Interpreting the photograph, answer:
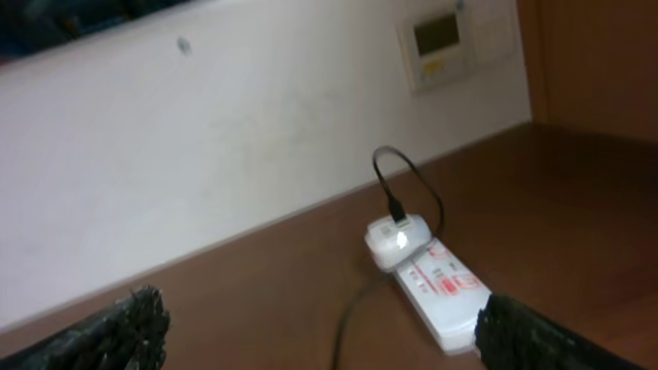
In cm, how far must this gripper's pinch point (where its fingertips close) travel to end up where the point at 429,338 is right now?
25.3

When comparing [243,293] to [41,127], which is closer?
[243,293]

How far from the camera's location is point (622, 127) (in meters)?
0.488

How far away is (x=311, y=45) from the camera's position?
0.548 metres

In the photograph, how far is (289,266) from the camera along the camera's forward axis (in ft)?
1.567

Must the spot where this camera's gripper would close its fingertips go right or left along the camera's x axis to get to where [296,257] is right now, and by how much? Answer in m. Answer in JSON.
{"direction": "left", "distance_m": 0.043}

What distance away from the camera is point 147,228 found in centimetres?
59.2

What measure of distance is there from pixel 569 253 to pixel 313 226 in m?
0.351

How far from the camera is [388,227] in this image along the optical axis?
38.0cm

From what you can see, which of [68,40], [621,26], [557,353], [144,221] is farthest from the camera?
[144,221]

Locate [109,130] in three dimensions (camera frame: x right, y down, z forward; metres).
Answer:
(-0.346, -0.086, 0.529)

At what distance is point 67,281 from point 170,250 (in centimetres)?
18.6

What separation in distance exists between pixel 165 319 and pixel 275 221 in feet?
1.750

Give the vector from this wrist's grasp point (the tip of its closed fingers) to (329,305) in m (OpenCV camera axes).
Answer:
(0.004, 0.105, 0.287)

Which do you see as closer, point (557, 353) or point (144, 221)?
point (557, 353)

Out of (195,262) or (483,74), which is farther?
(483,74)

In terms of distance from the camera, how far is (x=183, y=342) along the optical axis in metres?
0.403

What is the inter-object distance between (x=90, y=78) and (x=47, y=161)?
154 mm

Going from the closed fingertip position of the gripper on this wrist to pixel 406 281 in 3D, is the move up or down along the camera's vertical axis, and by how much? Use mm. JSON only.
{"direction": "down", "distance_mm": 65}

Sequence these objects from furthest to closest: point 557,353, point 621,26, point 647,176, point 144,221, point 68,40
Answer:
point 144,221 > point 68,40 > point 621,26 > point 647,176 > point 557,353

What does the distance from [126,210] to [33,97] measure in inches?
8.43

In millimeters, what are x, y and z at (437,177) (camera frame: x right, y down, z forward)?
(193, -11, 579)

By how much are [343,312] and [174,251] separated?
39.3 centimetres

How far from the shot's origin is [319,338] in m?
0.342

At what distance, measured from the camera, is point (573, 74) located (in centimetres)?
52.9

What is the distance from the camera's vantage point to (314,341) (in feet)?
1.122

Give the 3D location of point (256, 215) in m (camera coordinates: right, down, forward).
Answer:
(-0.130, 0.059, 0.626)
